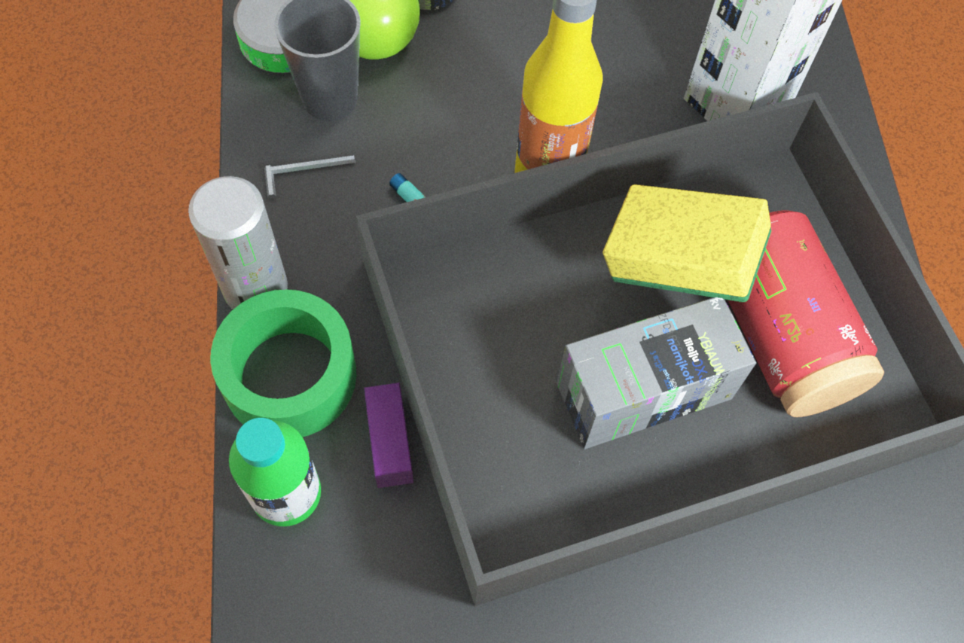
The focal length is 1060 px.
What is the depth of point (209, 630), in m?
1.603
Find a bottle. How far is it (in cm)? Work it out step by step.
Position in the image: (559, 89)
Opposite edges: (523, 83), (599, 91)
Apparent size = sqrt((599 - 523)^2 + (91 - 83)^2) = 76 px
Actual size ≈ 5.7 cm
Depth = focal length * actual size / apparent size = 1060 * 5.7 / 76 = 79.5 cm
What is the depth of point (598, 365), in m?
0.771
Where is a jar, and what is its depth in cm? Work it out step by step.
Position in the image: (806, 323)
Opposite edges: (763, 255), (841, 403)
Apparent size = sqrt((841 - 763)^2 + (403 - 255)^2) = 167 px
Actual size ≈ 12.9 cm
Depth = focal length * actual size / apparent size = 1060 * 12.9 / 167 = 81.9 cm
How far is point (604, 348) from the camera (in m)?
0.777
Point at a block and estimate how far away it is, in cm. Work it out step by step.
Position in the image: (388, 435)
Opposite edges: (381, 385), (395, 485)
Apparent size = sqrt((395 - 381)^2 + (485 - 385)^2) = 101 px
Actual size ≈ 7.6 cm
Depth = focal length * actual size / apparent size = 1060 * 7.6 / 101 = 79.8 cm
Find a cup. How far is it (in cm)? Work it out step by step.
Position in the image: (321, 35)
Opposite edges: (286, 60), (358, 60)
Apparent size = 358 - 286 = 72 px
Actual size ≈ 6.0 cm
Depth = focal length * actual size / apparent size = 1060 * 6.0 / 72 = 88.3 cm
